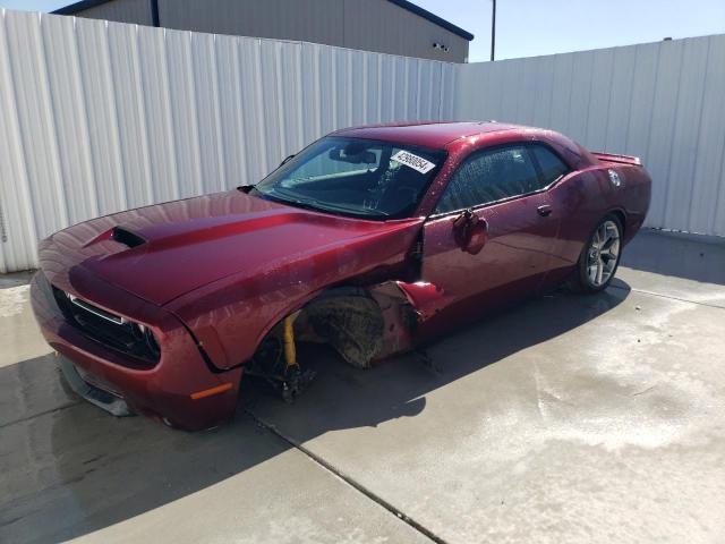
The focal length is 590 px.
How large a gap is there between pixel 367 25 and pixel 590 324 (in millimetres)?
18809

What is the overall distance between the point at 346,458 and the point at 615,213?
11.2 ft

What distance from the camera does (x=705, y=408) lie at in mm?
3240

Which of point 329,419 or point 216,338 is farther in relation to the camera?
point 329,419

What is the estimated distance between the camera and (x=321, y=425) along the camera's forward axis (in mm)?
3100

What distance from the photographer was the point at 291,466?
275 cm

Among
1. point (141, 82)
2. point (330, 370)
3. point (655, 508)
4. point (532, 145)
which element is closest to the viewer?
point (655, 508)

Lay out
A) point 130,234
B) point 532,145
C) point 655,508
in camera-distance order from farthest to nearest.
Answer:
point 532,145, point 130,234, point 655,508

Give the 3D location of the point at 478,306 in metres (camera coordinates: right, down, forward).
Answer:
(0.76, 0.23, 3.86)

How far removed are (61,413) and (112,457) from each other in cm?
60

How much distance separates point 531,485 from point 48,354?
10.4ft

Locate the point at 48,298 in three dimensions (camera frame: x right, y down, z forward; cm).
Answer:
(-166, 14, 311)

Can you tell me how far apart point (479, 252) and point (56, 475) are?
2.58m

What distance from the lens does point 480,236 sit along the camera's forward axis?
3535 millimetres

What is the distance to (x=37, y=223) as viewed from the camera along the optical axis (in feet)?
19.2

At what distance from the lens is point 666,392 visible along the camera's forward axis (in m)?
3.42

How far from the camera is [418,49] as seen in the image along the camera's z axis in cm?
2369

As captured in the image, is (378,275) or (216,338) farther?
(378,275)

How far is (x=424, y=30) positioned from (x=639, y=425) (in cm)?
2331

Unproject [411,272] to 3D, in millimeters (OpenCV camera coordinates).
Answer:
(285, 3, 3414)

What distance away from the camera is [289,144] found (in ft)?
25.1

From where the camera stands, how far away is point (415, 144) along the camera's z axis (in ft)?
12.9
